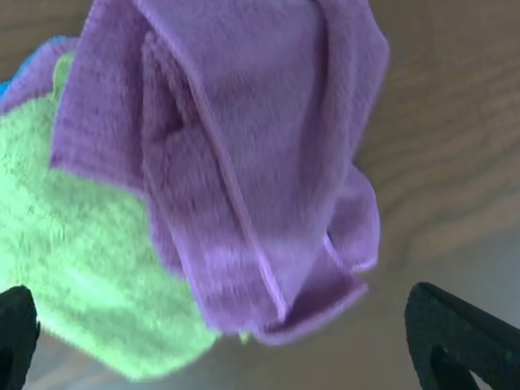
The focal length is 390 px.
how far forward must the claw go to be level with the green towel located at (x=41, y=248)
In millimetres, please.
73
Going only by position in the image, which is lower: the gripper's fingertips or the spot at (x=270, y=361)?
the spot at (x=270, y=361)
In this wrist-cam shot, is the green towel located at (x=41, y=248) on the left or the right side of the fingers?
left
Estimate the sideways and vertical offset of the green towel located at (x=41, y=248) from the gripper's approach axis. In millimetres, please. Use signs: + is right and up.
-79, -32
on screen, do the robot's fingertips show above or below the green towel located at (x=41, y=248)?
below
